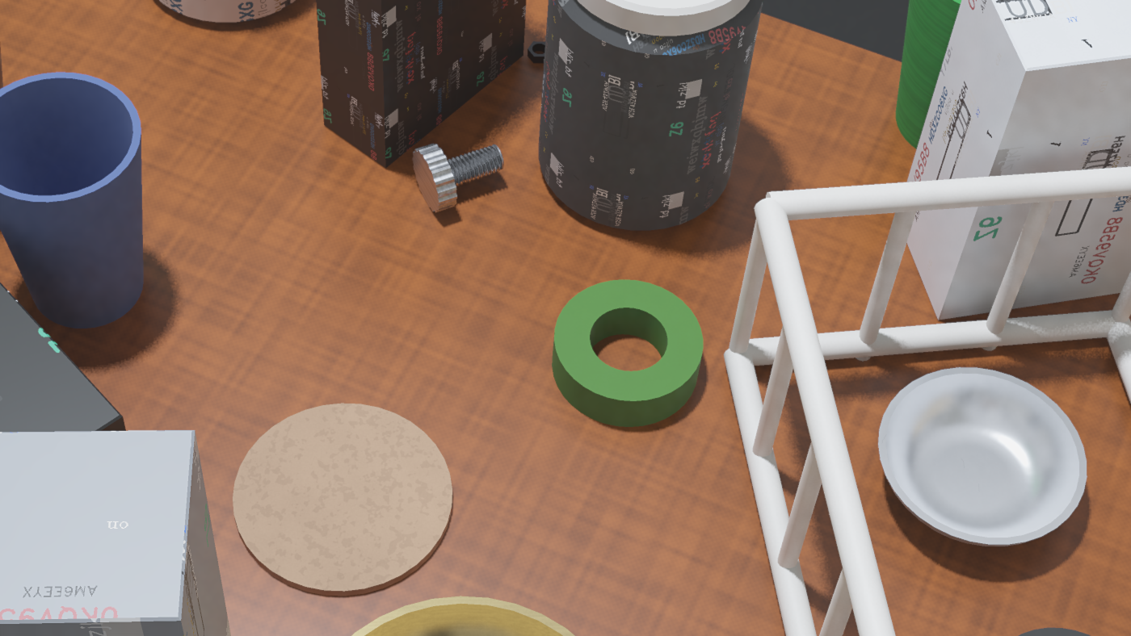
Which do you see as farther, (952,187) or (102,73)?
(102,73)

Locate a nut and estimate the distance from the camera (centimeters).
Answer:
(536, 48), 92.4 centimeters

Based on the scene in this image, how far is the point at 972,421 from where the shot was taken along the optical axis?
80.8cm

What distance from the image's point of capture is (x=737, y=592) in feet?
2.499

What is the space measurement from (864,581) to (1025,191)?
187 millimetres

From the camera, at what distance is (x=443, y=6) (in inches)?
32.91

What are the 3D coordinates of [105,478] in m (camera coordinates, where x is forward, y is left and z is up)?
(0.568, 0.132, -0.046)

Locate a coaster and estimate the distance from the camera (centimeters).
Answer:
(342, 500), 77.2 centimeters

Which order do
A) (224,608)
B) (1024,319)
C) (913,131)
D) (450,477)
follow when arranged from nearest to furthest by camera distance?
1. (224,608)
2. (450,477)
3. (1024,319)
4. (913,131)

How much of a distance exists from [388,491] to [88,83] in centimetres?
19.9

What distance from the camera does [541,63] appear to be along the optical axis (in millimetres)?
921

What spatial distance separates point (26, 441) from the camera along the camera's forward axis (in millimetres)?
574

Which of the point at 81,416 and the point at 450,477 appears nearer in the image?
the point at 81,416

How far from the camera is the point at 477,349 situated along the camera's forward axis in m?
0.823

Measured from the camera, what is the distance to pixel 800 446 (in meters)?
0.803

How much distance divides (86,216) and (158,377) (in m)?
0.085

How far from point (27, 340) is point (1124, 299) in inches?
17.37

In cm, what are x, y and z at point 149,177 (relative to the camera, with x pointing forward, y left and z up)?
(86.8, 18.3, 6.2)

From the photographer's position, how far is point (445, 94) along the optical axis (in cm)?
88.3
